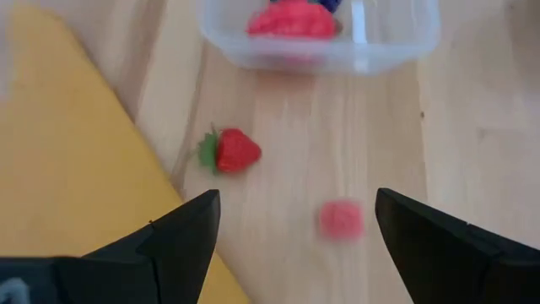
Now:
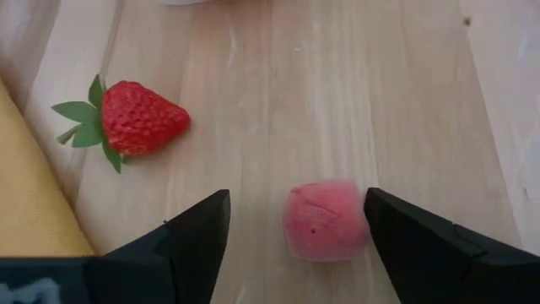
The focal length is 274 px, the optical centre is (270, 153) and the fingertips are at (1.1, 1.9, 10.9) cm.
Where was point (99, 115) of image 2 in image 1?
[215, 146]
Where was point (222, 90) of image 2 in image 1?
[278, 135]
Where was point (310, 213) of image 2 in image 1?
[340, 217]
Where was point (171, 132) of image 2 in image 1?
[252, 160]
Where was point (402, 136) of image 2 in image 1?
[382, 176]
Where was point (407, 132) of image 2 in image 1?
[385, 174]
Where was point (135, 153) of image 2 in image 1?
[231, 171]
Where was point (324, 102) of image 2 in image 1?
[341, 150]
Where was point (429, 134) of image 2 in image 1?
[396, 178]
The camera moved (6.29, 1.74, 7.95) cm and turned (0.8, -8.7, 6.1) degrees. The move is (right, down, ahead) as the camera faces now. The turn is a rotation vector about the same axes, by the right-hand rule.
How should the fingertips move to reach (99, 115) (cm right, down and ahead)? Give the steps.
Match in image 1: (215, 146)
Lens distortion: small
Corrected for the turn = (215, 146) rotated by (-0.8, 8.7, -6.1) degrees = (257, 154)
Disparity in x = 257 − 99 = 158 px
Pixels from centre = 257 − 270 = -13 px
Depth = (focal length × move right − pixels from centre × move ahead) / disparity = (274 × 6.29 − (-13) × 7.95) / 158 = (1723.46 − (-103.35)) / 158 = 1826.81 / 158 = 11.6 cm
Right of the camera = (x − centre x) × depth / focal length = (99 − 270) × 11.6 / 274 = -7.2 cm
Down from the camera = (y − centre y) × depth / focal length = (115 − 153) × 11.6 / 274 = -1.6 cm
From the fingertips = (right, down, depth) − fingertips = (-7.2, -1.6, 11.6) − (1.1, 1.9, 10.9) = (-8.3, -3.5, 0.7) cm
Would closing now pinch that exact spot? no
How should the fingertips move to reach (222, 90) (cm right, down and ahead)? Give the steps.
Match in image 1: (278, 135)
Lens distortion: small
Corrected for the turn = (278, 135) rotated by (-0.8, 8.7, -6.1) degrees = (318, 136)
Disparity in x = 318 − 222 = 96 px
Pixels from centre = 318 − 270 = 48 px
Depth = (focal length × move right − pixels from centre × move ahead) / disparity = (274 × 6.29 − 48 × 7.95) / 96 = (1723.46 − 381.6) / 96 = 1341.86 / 96 = 14.0 cm
Right of the camera = (x − centre x) × depth / focal length = (222 − 270) × 14.0 / 274 = -2.5 cm
Down from the camera = (y − centre y) × depth / focal length = (90 − 153) × 14.0 / 274 = -3.2 cm
From the fingertips = (right, down, depth) − fingertips = (-2.5, -3.2, 14.0) − (1.1, 1.9, 10.9) = (-3.6, -5.1, 3.1) cm
Would closing now pinch that exact spot? no
